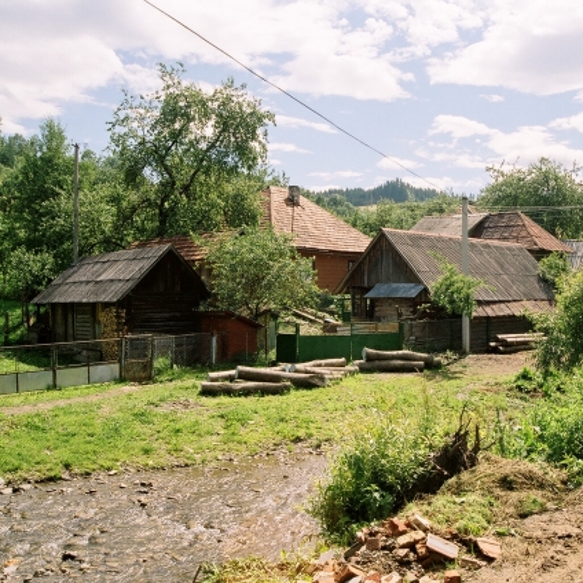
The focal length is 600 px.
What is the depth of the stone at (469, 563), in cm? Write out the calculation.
Edge pixels: (458, 558), (483, 566)
Actual size ≈ 28.0 cm
Size in pixels = √((483 − 458)² + (566 − 558)²) = 26 px
Depth = focal length × actual size ÷ size in pixels = 600 × 28.0 ÷ 26 = 646.2 cm
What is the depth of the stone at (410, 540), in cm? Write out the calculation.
Edge pixels: (395, 547), (425, 534)
Actual size ≈ 36.0 cm
Size in pixels = √((425 − 395)² + (547 − 534)²) = 33 px
Depth = focal length × actual size ÷ size in pixels = 600 × 36.0 ÷ 33 = 654.5 cm
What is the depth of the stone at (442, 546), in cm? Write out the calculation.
Edge pixels: (425, 539), (458, 554)
Actual size ≈ 39.5 cm
Size in pixels = √((458 − 425)² + (554 − 539)²) = 36 px
Depth = focal length × actual size ÷ size in pixels = 600 × 39.5 ÷ 36 = 658.3 cm
